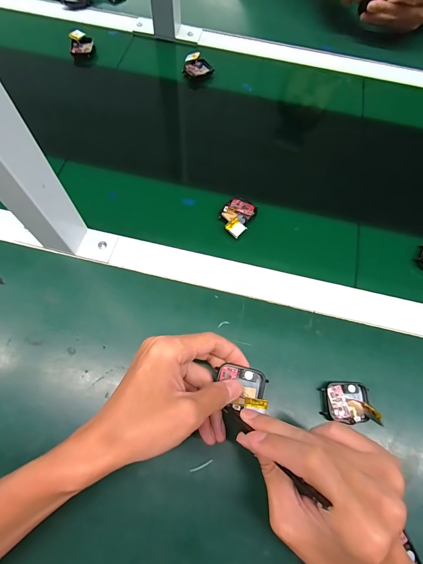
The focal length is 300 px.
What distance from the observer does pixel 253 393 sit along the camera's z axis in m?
0.276

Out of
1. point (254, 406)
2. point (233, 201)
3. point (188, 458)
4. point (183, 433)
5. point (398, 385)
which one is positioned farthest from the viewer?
point (233, 201)

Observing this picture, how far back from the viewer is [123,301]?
1.114ft

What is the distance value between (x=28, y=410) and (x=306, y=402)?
27.5 centimetres

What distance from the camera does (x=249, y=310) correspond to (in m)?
0.346

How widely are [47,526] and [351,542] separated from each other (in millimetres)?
236

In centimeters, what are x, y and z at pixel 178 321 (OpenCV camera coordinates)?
(-3.6, 4.3, 33.6)

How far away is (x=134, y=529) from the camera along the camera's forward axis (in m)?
0.263

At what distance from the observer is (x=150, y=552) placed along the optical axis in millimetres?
257

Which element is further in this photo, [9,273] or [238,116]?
[238,116]

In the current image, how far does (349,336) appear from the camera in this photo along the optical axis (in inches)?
13.37

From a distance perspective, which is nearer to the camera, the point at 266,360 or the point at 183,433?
the point at 183,433

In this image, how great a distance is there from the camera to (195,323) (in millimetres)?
336

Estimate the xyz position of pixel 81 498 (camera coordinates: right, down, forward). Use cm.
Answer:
(-11.4, 19.0, 26.7)

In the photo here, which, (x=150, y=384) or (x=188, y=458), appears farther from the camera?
(x=188, y=458)

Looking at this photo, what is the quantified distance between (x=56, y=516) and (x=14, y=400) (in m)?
0.110

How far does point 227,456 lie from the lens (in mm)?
290

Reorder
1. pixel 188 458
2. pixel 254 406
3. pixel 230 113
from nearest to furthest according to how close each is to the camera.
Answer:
1. pixel 254 406
2. pixel 188 458
3. pixel 230 113

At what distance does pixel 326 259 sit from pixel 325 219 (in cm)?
5.4

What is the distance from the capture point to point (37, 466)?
0.696ft

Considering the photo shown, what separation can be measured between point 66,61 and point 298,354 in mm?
580

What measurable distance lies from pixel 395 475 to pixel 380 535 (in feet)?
0.139

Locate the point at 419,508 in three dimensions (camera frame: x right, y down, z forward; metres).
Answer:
(0.199, 0.216, 0.290)
